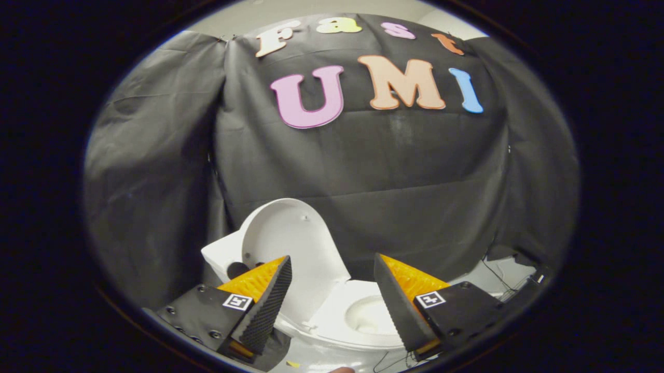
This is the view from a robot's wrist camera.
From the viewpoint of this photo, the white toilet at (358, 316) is 39 centimeters away.
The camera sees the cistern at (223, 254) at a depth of 26 centimeters.
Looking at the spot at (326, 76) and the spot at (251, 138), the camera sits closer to the spot at (326, 76).
